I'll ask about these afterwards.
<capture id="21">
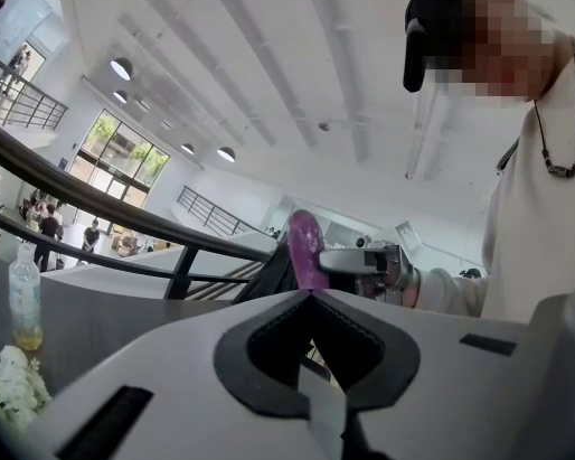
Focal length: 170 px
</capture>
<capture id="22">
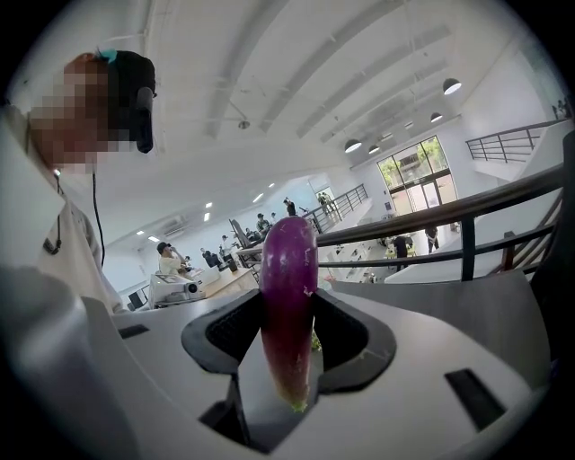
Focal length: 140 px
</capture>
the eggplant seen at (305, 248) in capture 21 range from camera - 0.20 m
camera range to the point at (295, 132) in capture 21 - 3.96 m
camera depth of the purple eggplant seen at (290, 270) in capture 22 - 0.09 m
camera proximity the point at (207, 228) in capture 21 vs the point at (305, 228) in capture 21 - The point at (305, 228) in capture 21
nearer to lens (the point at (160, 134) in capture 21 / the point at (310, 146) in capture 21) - The point at (310, 146) in capture 21
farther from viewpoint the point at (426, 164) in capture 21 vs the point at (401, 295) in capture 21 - The point at (426, 164) in capture 21
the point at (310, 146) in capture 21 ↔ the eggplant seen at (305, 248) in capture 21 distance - 4.62 m
